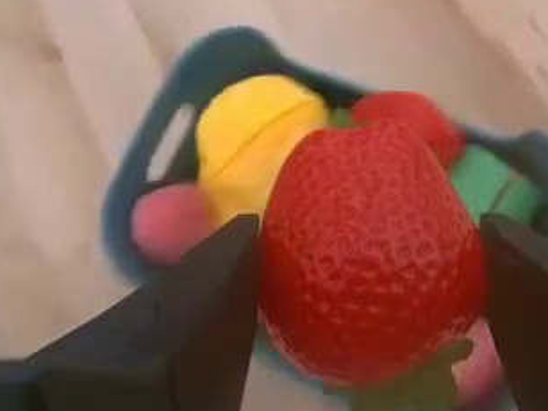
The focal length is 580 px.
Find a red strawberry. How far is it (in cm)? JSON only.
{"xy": [372, 272], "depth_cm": 9.1}
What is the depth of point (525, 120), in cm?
24.8
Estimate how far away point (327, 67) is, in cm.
27.5
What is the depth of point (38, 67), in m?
0.312
